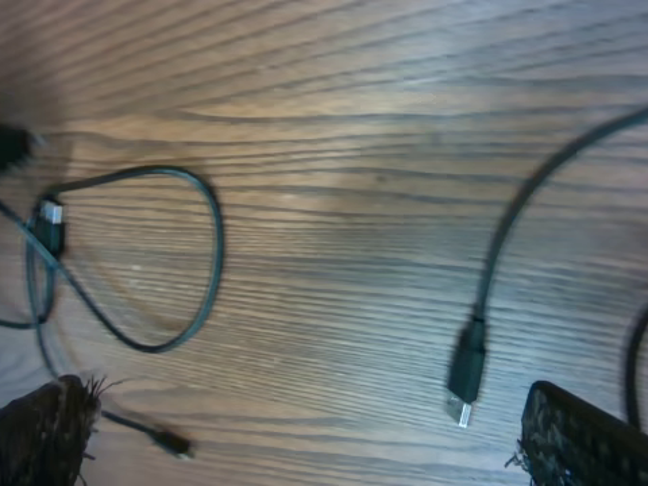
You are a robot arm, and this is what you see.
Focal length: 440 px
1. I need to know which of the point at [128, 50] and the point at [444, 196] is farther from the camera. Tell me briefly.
I'd go with the point at [128, 50].
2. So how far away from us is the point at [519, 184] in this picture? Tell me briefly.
The point at [519, 184] sits about 16.4 centimeters away.
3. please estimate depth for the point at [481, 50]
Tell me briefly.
15.4 centimeters or so.
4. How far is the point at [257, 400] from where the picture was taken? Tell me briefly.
Depth: 25.1 centimeters.
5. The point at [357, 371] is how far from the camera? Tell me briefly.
21.8 centimeters.
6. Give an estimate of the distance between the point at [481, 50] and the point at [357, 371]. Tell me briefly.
That's roughly 15.2 centimeters.
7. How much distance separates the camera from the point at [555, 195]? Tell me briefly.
16.0 centimeters.
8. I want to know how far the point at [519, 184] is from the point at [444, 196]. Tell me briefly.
Roughly 2.7 centimeters.
